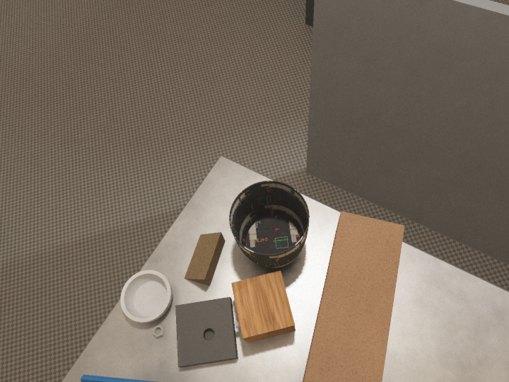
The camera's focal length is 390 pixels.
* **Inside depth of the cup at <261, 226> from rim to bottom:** 9 centimetres
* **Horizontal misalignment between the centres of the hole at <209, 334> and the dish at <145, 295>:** 10 centimetres
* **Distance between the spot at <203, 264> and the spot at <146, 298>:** 9 centimetres
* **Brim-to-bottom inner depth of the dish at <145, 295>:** 2 centimetres
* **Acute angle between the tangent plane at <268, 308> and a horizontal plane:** 0 deg
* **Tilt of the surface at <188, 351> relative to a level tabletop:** 0 deg
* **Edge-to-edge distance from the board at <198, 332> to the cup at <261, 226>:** 5 centimetres
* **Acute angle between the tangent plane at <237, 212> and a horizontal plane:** 88 deg
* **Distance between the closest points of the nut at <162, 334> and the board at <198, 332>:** 2 centimetres
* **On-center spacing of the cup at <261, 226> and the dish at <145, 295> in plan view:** 18 centimetres
